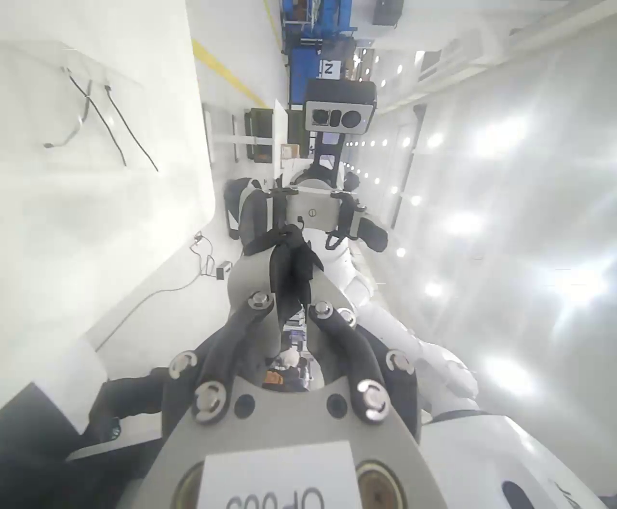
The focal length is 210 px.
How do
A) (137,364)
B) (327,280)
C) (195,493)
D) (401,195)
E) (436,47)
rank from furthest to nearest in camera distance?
(401,195) → (436,47) → (137,364) → (327,280) → (195,493)

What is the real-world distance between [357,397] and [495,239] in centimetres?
507.0

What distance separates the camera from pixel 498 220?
146.70 inches

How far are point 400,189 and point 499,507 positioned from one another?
6.663m

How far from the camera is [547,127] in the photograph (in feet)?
10.407

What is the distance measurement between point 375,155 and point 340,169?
7.149m

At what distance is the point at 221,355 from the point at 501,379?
5369 millimetres

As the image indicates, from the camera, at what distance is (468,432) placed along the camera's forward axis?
335 mm

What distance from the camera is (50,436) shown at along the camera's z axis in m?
0.468

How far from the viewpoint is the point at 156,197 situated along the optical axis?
1.120 ft

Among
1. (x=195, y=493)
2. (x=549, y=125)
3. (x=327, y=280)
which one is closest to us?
(x=195, y=493)

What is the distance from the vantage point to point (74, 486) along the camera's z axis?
432 millimetres

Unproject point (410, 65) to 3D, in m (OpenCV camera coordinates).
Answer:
(2.749, -4.535, 5.199)

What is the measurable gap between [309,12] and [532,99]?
4.249 meters

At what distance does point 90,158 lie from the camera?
0.765 ft

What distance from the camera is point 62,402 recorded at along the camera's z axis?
0.506 m

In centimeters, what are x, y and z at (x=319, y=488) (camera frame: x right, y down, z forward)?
(0.5, 4.9, 4.5)

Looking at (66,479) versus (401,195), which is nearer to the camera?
(66,479)

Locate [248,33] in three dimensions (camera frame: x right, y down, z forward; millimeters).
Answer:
(-597, -2741, 2686)

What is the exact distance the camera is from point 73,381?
53.3cm

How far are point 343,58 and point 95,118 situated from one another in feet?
20.929

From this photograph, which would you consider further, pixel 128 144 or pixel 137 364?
pixel 137 364

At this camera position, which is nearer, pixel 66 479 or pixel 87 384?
pixel 66 479
